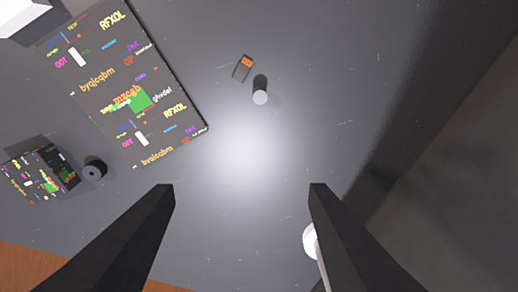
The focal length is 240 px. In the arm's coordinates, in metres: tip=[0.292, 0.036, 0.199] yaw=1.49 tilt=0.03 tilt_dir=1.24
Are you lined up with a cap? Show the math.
Cap: pixel (259, 95)
Spot straight below the gripper: (245, 88)
Error right in the image ≈ 0.018 m
Error up in the image ≈ -0.004 m
Image right, in the arm's axes = (cos(yaw), sin(yaw)) = (cos(1.49), sin(1.49)) = (0.081, 0.997)
Image up, in the arm's axes = (-sin(yaw), cos(yaw)) = (-0.997, 0.081)
Move = error right * image right + error up * image up = 0.018 * (0.081, 0.997) + (-0.004) * (-0.997, 0.081) = (0.005, 0.018) m
Target = tip + move = (0.292, 0.036) + (0.005, 0.018) = (0.297, 0.054) m
Distance to move = sqrt(0.005^2 + 0.018^2) = 0.019 m
Lined up (within 0.02 m)? 0.019 < 0.02, so yes
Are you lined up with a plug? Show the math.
Plug: pixel (242, 70)
Spot straight below the gripper: (245, 88)
Error right in the image ≈ -0.004 m
Error up in the image ≈ 0.027 m
Image right, in the arm's axes = (cos(yaw), sin(yaw)) = (cos(1.49), sin(1.49)) = (0.081, 0.997)
Image up, in the arm's axes = (-sin(yaw), cos(yaw)) = (-0.997, 0.081)
Move = error right * image right + error up * image up = -0.004 * (0.081, 0.997) + 0.027 * (-0.997, 0.081) = (-0.027, -0.002) m
Target = tip + move = (0.292, 0.036) + (-0.027, -0.002) = (0.265, 0.034) m
Distance to move = sqrt((-0.027)^2 + (-0.002)^2) = 0.027 m
Lined up (within 0.02 m)? 0.027 >= 0.02, so no
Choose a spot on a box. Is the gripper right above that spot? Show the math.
Box: pixel (40, 173)
Spot straight below the gripper: (245, 88)
Error right in the image ≈ -0.300 m
Error up in the image ≈ -0.117 m
Image right, in the arm's axes = (cos(yaw), sin(yaw)) = (cos(1.49), sin(1.49)) = (0.081, 0.997)
Image up, in the arm's axes = (-sin(yaw), cos(yaw)) = (-0.997, 0.081)
Move = error right * image right + error up * image up = -0.300 * (0.081, 0.997) + (-0.117) * (-0.997, 0.081) = (0.092, -0.309) m
Target = tip + move = (0.292, 0.036) + (0.092, -0.309) = (0.384, -0.273) m
Distance to move = sqrt(0.092^2 + (-0.309)^2) = 0.322 m
Lined up (within 0.02 m)? 0.322 >= 0.02, so no
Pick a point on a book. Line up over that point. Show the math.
Book: pixel (123, 83)
Spot straight below the gripper: (245, 88)
Error right in the image ≈ -0.165 m
Error up in the image ≈ 0.010 m
Image right, in the arm's axes = (cos(yaw), sin(yaw)) = (cos(1.49), sin(1.49)) = (0.081, 0.997)
Image up, in the arm's axes = (-sin(yaw), cos(yaw)) = (-0.997, 0.081)
Move = error right * image right + error up * image up = -0.165 * (0.081, 0.997) + 0.010 * (-0.997, 0.081) = (-0.023, -0.164) m
Target = tip + move = (0.292, 0.036) + (-0.023, -0.164) = (0.269, -0.128) m
Distance to move = sqrt((-0.023)^2 + (-0.164)^2) = 0.166 m
Lined up to begin with (within 0.02 m)? 0.166 >= 0.02, so no
